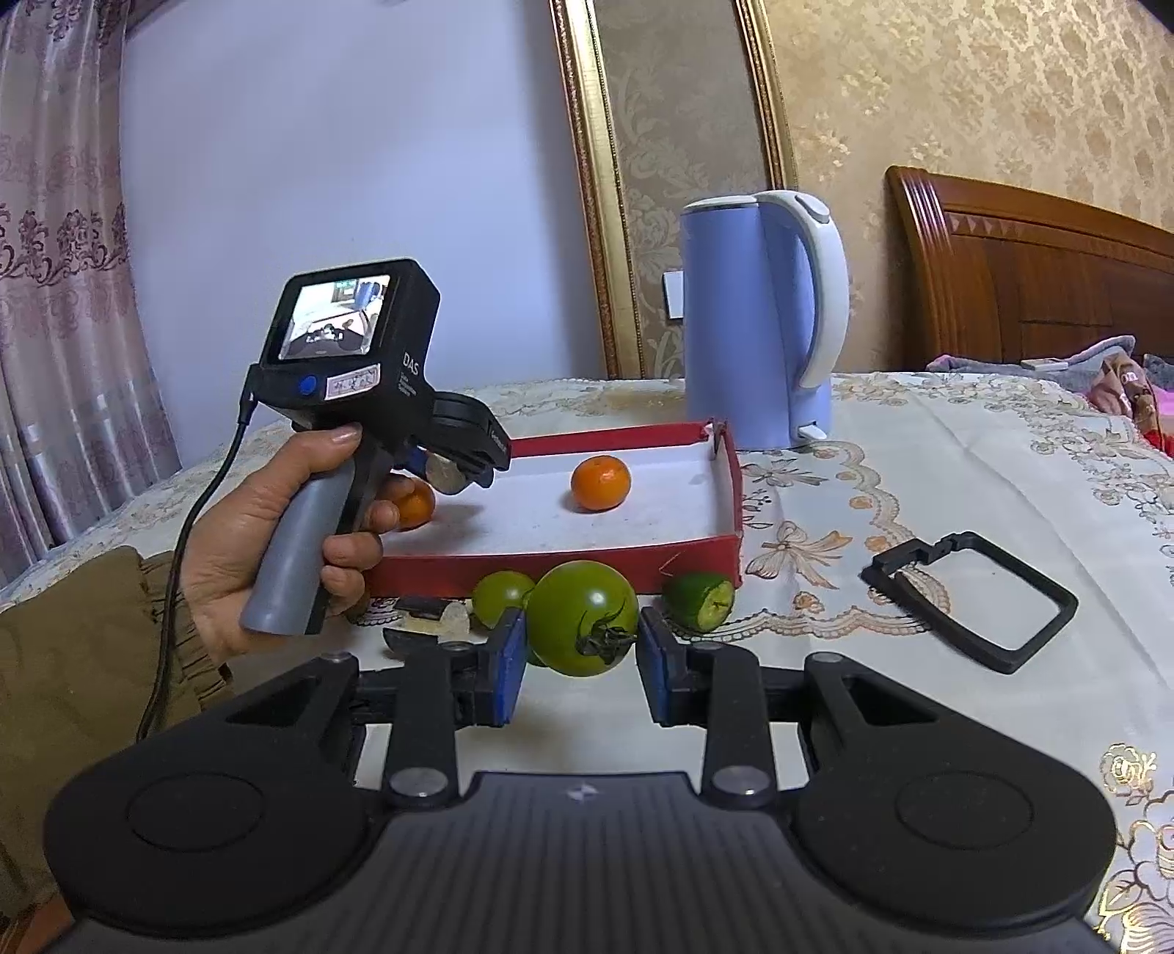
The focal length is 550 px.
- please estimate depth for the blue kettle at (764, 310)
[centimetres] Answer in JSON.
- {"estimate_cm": 43.9}
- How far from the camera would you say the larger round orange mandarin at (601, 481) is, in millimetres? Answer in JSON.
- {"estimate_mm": 402}
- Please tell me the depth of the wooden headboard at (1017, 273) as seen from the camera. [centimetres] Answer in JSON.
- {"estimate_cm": 83.5}
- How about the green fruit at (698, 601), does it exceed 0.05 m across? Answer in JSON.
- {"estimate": false}
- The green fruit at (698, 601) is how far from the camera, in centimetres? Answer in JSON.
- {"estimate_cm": 26.4}
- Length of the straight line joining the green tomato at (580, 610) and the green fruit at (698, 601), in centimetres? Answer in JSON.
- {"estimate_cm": 14.7}
